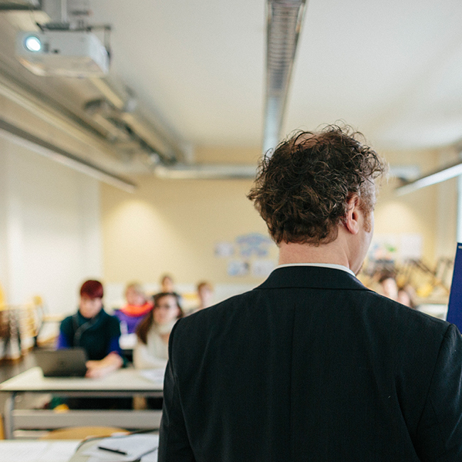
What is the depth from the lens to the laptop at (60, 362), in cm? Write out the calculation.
Opposite edges: (36, 360), (87, 360)
Physical span across the view ≈ 37.4 cm
Apparent span = 87 - 36 = 51 px
Focal length ≈ 420 px
Distance from the camera = focal length * physical span / apparent span = 420 * 37.4 / 51 = 308.0 cm
